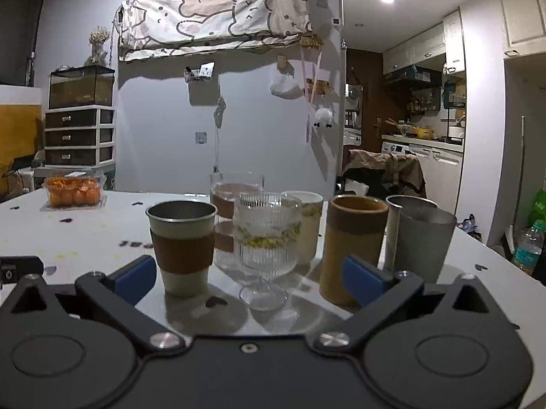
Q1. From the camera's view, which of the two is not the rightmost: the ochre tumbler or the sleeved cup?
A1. The sleeved cup

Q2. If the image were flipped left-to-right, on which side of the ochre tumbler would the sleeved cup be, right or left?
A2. Right

